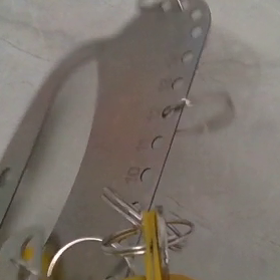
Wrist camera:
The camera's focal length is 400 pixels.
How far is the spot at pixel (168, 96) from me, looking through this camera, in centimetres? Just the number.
17.5
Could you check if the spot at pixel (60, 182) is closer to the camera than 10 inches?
Yes.
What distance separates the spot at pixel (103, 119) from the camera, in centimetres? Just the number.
17.1
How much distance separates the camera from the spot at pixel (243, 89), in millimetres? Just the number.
177
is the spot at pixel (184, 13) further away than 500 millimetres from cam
No.
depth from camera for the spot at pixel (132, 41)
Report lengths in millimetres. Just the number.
190
